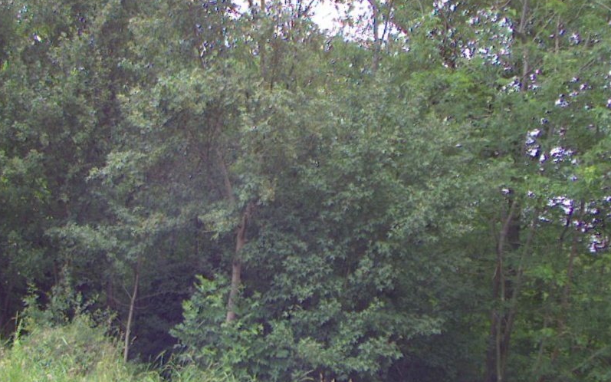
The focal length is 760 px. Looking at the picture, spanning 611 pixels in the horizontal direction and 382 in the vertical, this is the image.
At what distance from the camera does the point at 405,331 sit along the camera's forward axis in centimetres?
1052

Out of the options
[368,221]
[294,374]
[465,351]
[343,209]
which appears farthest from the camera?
[465,351]

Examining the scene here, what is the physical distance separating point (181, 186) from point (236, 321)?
2.77 m

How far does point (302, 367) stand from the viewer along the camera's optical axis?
10675 mm

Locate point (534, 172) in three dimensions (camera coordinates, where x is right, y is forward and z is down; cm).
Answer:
(326, 1177, -20)

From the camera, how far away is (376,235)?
10582mm

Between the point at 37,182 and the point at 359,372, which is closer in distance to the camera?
the point at 359,372

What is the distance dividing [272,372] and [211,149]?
3320 millimetres

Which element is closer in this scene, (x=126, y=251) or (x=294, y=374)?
(x=294, y=374)

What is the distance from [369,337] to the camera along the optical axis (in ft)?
35.3

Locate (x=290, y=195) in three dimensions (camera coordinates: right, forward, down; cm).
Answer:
(-23, 1162, 7)

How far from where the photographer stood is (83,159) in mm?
13342

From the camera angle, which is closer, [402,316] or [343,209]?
[402,316]

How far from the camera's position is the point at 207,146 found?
11.4 metres

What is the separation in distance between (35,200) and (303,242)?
6.37m

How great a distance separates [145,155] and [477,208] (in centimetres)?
592

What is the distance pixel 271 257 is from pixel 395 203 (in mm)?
1778

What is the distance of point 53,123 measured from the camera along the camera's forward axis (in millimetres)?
13231

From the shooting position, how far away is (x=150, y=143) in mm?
13189

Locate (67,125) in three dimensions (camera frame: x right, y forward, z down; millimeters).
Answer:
(-4162, 13114, -1120)

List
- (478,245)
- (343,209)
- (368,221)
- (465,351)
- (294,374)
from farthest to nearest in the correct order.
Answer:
(478,245) → (465,351) → (343,209) → (368,221) → (294,374)

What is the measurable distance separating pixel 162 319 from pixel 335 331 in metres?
9.49

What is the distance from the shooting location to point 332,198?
35.3ft
